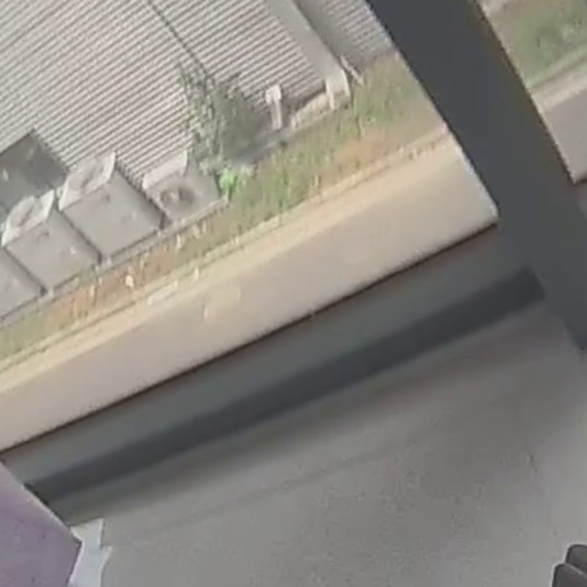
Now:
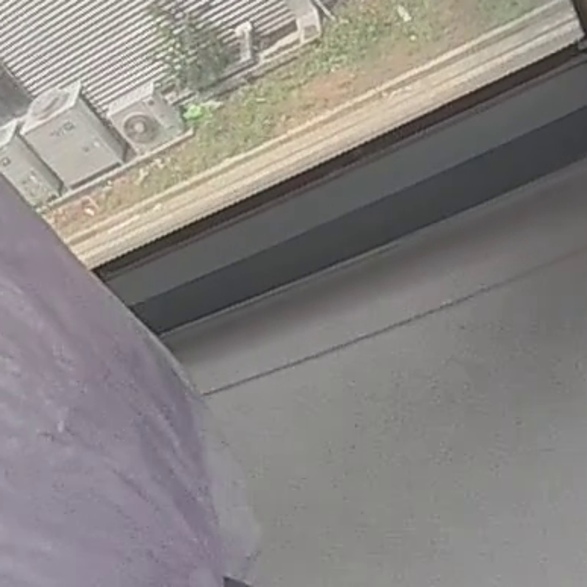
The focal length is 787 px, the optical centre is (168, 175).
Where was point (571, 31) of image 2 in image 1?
[485, 205]
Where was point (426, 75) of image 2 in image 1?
[371, 248]
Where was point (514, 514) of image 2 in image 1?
out of view
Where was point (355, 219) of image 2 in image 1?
[314, 372]
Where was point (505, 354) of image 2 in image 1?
[428, 493]
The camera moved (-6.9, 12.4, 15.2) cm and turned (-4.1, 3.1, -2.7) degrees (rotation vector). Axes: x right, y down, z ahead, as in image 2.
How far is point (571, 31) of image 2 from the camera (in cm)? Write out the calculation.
In image 1: (485, 205)
Lens distortion: too large to triangulate
Depth by eye ~ 67.8 cm
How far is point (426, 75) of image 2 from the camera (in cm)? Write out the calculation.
In image 1: (371, 248)
Lens distortion: too large to triangulate
Depth by eye ~ 73.1 cm
